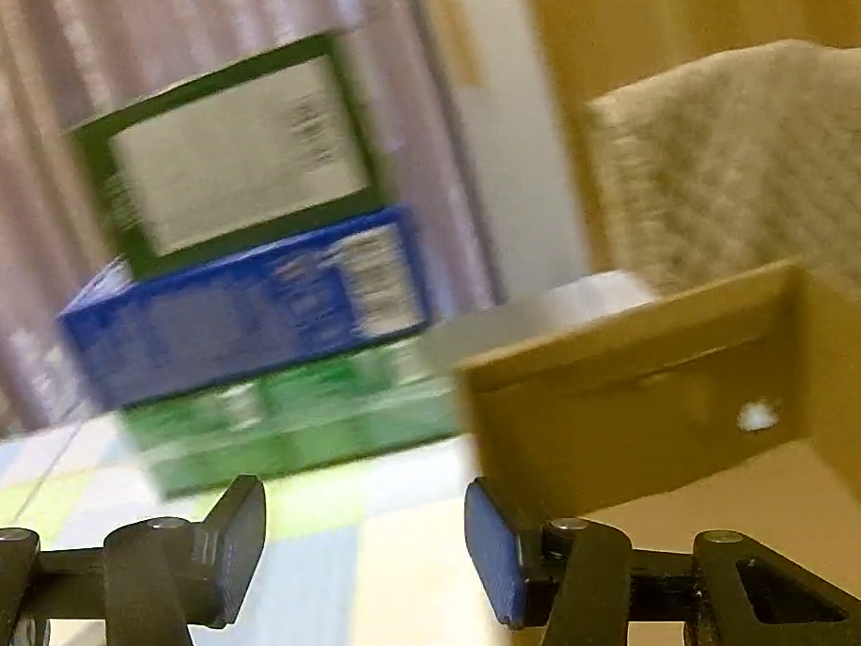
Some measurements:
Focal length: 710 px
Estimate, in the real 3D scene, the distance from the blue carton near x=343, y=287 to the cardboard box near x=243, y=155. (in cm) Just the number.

11.4

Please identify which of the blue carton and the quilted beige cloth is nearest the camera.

blue carton

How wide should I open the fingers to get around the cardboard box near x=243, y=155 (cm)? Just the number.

12.2

